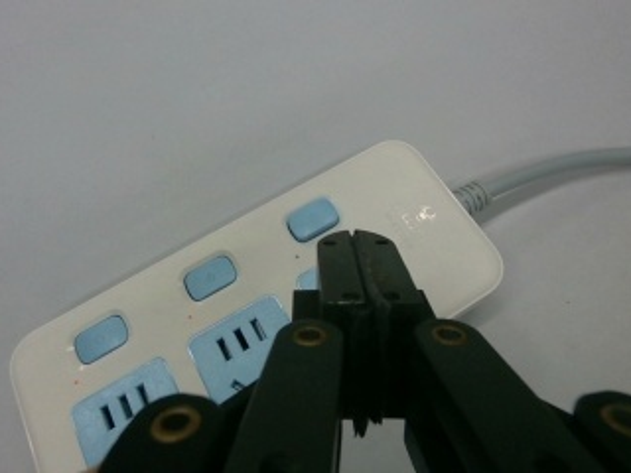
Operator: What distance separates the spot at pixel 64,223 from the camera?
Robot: 19.6 centimeters
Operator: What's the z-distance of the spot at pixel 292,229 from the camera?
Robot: 15.6 centimeters
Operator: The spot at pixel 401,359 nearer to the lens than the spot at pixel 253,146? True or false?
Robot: true
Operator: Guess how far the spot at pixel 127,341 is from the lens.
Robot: 14.5 centimeters
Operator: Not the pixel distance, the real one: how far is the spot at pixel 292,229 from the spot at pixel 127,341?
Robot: 6.9 centimeters
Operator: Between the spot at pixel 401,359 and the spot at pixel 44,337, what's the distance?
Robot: 13.0 centimeters
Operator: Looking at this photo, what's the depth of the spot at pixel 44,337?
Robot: 14.8 centimeters
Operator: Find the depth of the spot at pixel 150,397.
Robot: 13.8 centimeters
